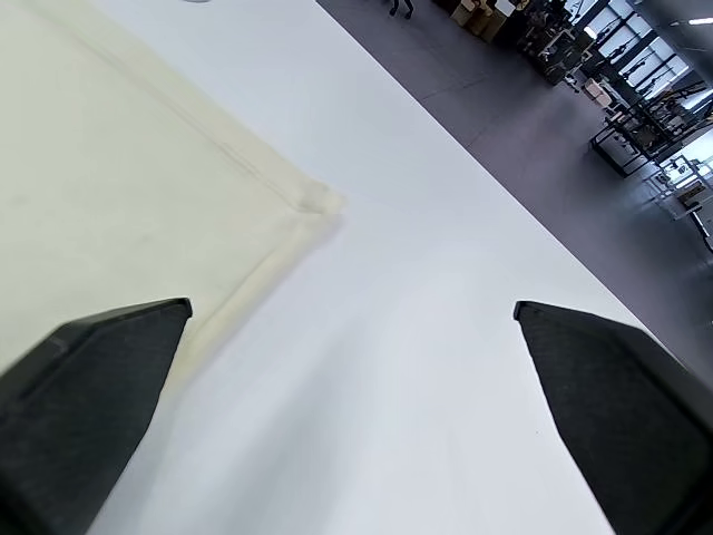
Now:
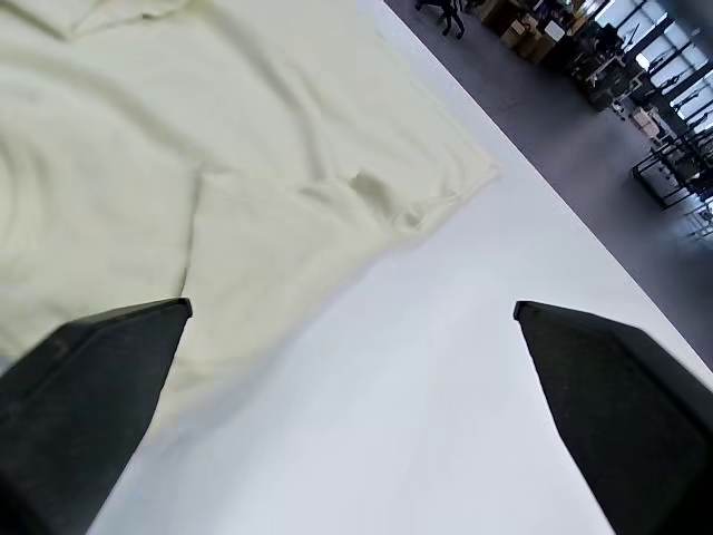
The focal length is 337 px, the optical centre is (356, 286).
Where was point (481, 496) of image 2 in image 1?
out of view
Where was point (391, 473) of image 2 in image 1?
out of view
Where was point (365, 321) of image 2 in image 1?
out of view
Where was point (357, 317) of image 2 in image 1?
out of view
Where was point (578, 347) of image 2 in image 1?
on the gripper
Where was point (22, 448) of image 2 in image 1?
on the gripper
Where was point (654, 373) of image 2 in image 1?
on the gripper
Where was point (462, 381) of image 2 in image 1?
out of view
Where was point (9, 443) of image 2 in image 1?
on the gripper
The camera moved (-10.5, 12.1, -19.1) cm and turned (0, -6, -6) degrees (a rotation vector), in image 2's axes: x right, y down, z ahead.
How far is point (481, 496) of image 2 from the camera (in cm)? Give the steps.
Same point in image 1: out of view, so can't triangulate
Depth ≈ 20.3 cm
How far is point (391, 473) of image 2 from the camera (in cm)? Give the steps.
Same point in image 1: out of view, so can't triangulate
Depth ≈ 18.7 cm
